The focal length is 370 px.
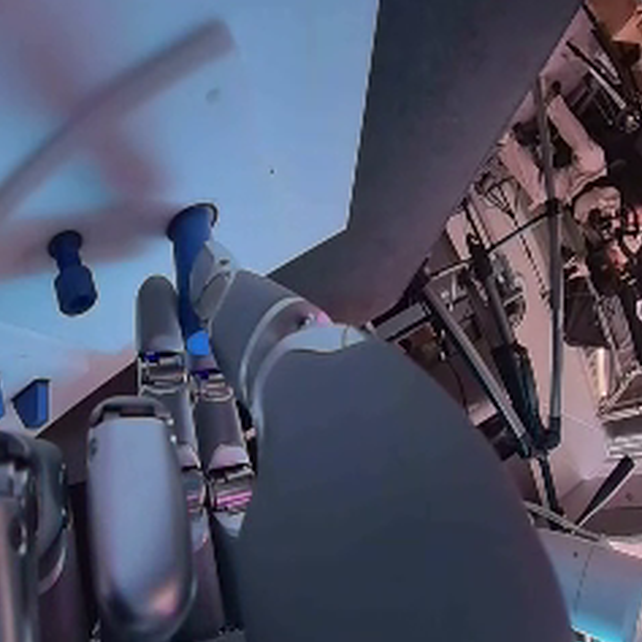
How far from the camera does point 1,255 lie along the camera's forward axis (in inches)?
3.51

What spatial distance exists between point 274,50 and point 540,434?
743 millimetres

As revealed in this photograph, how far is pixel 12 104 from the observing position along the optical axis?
0.211 ft

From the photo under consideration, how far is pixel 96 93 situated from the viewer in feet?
0.257

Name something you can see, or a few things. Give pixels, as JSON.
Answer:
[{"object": "blue peg", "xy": [199, 253]}]

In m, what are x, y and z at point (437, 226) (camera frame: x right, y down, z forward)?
(0.121, -0.081, 0.373)

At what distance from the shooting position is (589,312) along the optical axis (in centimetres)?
254.5

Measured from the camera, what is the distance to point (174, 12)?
0.076 m

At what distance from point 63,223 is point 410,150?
0.608ft

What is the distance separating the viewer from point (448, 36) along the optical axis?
0.141 metres

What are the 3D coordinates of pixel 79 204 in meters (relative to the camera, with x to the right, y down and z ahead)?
(-0.074, -0.032, 0.098)

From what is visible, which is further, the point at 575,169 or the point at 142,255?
the point at 575,169

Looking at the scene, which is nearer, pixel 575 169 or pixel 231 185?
pixel 231 185

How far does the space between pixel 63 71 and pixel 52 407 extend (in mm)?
204

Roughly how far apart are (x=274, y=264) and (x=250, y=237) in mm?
50

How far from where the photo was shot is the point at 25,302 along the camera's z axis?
0.112 metres

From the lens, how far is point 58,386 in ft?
0.595

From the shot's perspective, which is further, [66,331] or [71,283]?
[66,331]
